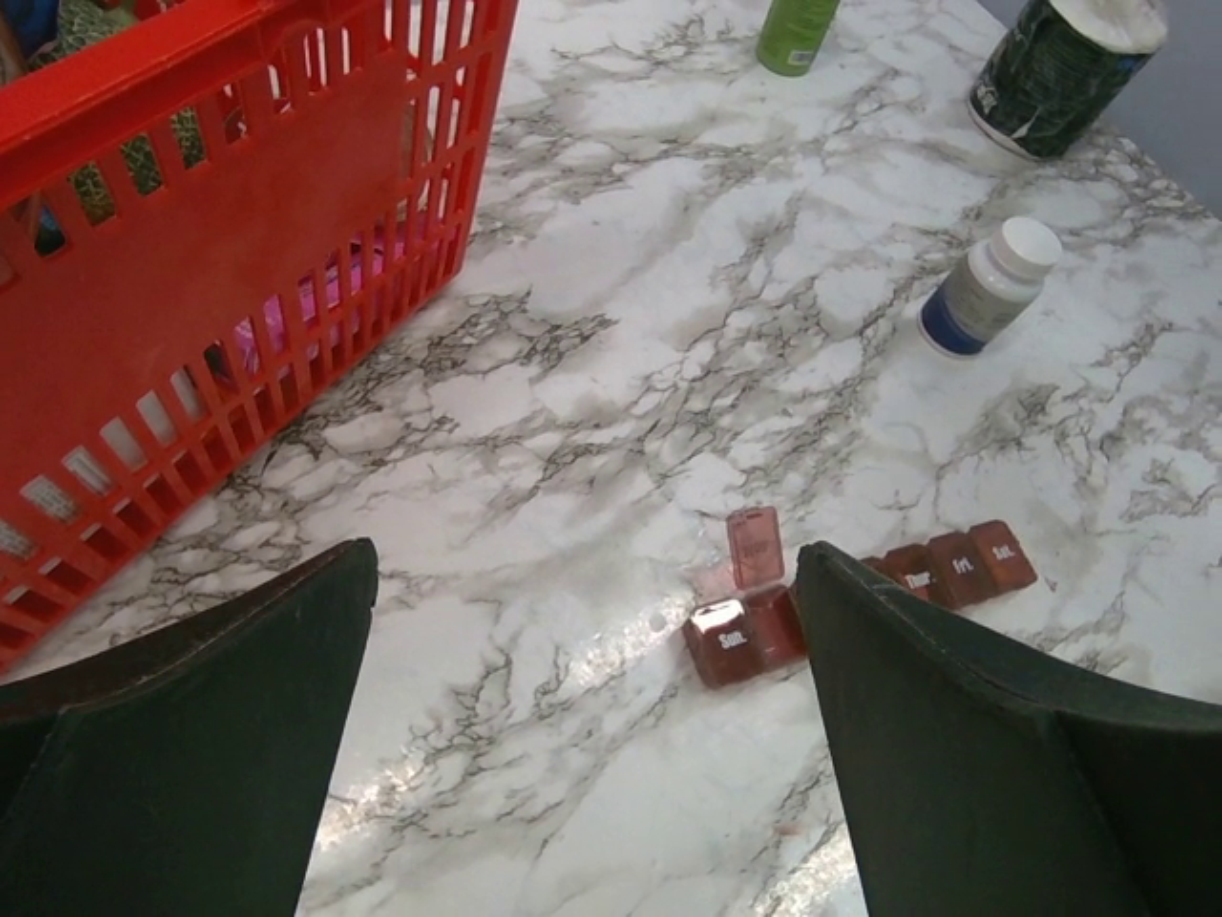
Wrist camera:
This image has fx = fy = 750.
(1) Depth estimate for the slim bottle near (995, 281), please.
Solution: Approximately 44.8 centimetres.
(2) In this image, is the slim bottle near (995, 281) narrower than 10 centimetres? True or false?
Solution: True
